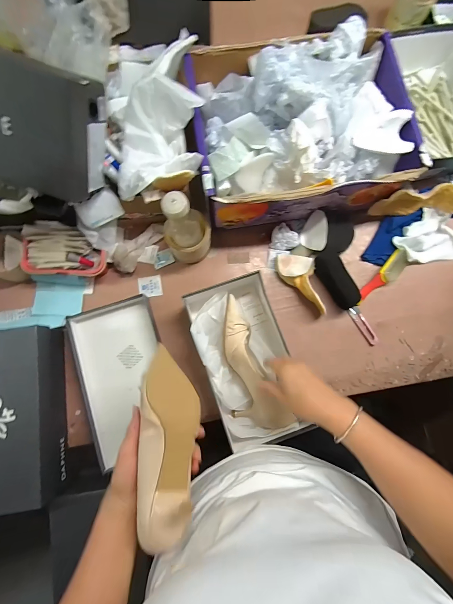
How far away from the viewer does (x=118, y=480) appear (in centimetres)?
35.6

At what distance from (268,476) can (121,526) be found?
0.616 feet

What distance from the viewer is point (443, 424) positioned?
1.01 metres

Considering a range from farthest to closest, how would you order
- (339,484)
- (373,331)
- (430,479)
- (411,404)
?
(411,404), (373,331), (339,484), (430,479)

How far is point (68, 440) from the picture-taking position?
1.771 feet

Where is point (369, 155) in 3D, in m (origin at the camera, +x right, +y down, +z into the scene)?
(0.278, -0.285, 0.541)

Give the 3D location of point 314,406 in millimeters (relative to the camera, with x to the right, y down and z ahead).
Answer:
(118, 140, 373)

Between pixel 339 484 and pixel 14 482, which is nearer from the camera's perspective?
pixel 339 484

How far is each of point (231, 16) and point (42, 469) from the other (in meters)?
1.07

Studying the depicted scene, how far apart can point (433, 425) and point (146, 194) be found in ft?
4.10

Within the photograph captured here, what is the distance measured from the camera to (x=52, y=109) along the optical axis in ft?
1.24

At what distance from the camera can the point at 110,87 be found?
1.859 feet

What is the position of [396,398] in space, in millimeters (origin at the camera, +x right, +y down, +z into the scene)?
(612, 348, 1003)

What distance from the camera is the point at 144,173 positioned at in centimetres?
45.8

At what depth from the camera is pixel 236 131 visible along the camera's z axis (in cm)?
55.8

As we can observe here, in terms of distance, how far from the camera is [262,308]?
0.59 m

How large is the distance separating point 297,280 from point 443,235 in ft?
1.12

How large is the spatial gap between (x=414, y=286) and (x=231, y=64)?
60.3 centimetres

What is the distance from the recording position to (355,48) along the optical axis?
0.52 metres

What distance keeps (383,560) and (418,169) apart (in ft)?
1.86

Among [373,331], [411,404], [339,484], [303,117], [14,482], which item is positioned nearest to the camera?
[339,484]

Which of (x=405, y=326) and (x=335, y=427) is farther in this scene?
(x=405, y=326)

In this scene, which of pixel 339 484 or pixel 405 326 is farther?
pixel 405 326
